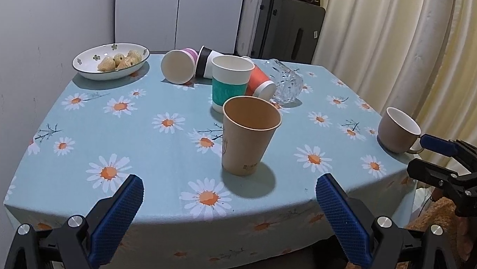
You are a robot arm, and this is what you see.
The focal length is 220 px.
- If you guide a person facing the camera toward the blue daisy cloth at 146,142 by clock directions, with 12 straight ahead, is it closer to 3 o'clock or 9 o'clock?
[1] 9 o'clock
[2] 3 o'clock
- [2] 3 o'clock
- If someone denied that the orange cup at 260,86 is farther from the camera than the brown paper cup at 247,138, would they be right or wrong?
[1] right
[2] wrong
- [2] wrong
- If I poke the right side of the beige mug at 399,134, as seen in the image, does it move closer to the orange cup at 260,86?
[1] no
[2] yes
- [2] yes
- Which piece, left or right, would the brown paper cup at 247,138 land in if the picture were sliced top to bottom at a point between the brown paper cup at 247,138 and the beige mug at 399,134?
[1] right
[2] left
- [2] left
